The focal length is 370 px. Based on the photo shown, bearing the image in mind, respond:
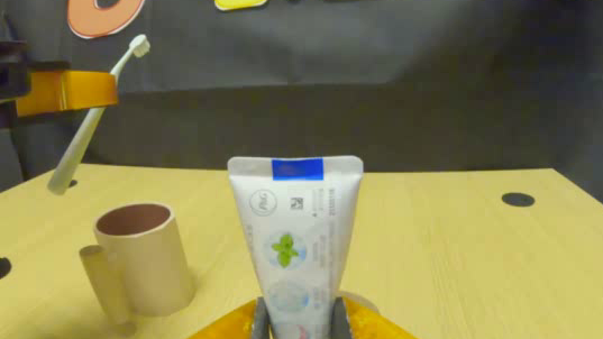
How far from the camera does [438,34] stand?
0.52 metres

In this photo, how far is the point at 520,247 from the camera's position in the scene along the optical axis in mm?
344

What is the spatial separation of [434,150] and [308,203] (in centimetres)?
53.8

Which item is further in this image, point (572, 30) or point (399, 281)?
point (572, 30)

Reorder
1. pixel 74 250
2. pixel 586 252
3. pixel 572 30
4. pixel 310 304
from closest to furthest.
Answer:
1. pixel 310 304
2. pixel 586 252
3. pixel 74 250
4. pixel 572 30

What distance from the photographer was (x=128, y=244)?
25.4cm

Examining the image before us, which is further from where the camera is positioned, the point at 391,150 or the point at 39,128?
the point at 39,128

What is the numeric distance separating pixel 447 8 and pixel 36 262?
28.89 inches

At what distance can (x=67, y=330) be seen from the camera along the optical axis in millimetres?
246

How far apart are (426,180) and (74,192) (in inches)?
24.86

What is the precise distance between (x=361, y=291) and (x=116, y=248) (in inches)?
8.54

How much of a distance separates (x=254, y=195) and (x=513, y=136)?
58.5cm

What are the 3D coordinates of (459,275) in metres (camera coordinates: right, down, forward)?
(0.155, 0.121, 0.318)

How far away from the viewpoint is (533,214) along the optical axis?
0.41 meters

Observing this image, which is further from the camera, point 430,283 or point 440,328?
point 430,283

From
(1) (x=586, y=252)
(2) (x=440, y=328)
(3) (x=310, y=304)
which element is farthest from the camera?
(1) (x=586, y=252)

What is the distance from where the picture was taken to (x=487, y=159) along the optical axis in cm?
57.9

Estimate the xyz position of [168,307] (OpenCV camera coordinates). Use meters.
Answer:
(-0.117, 0.140, 0.284)

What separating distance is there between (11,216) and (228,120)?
0.46m

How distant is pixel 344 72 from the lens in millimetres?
588

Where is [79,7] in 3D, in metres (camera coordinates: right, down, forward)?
(-0.574, -0.455, 0.702)

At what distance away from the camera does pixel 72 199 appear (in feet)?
1.79

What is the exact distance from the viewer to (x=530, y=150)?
0.55 m
